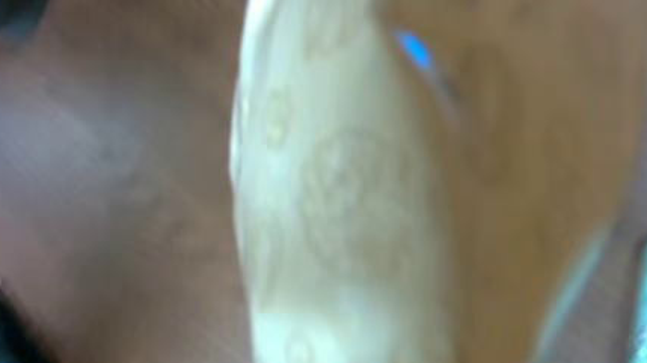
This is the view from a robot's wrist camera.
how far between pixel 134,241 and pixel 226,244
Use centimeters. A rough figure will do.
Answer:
10
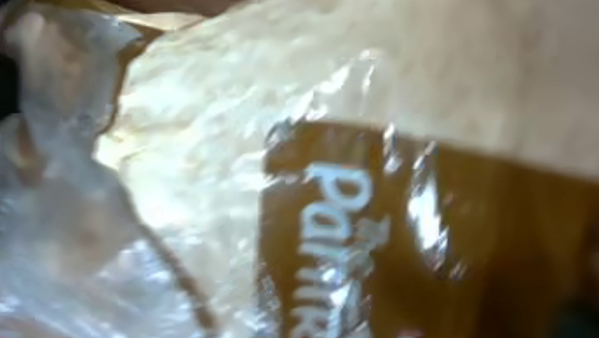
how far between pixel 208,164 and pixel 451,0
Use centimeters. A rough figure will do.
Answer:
7
